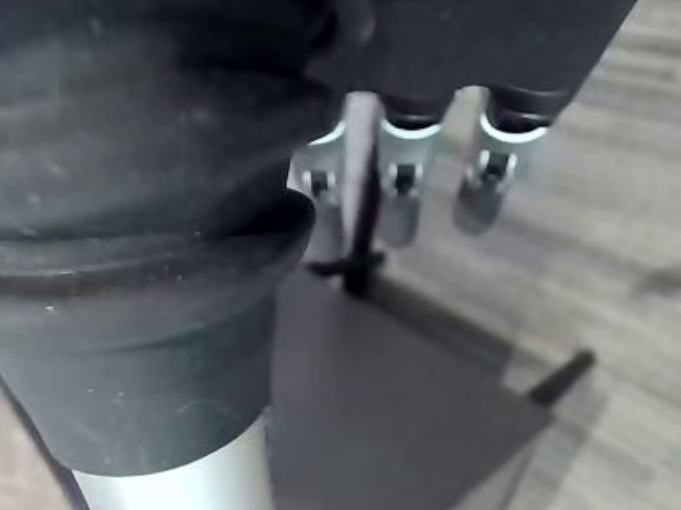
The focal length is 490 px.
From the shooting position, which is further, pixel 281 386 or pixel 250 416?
pixel 281 386

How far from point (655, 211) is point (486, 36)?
64.4cm

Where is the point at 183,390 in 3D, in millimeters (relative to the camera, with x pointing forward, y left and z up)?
(61, 19, -17)

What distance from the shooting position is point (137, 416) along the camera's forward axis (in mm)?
60

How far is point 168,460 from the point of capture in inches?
2.51

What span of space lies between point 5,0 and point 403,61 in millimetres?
53

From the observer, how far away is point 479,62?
0.080m

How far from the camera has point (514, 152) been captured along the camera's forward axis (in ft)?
0.492

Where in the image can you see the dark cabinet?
[388,450]

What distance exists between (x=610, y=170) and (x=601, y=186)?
0.072 feet

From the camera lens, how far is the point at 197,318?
0.180 feet

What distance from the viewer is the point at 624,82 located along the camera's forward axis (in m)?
0.615

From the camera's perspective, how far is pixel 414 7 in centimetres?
7.0

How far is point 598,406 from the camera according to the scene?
68.5 centimetres

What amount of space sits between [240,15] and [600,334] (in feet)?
2.415

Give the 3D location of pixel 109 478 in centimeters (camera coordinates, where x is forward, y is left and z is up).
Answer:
(6.4, 3.0, -3.0)

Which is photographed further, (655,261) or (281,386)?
(655,261)

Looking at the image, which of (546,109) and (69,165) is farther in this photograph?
(546,109)
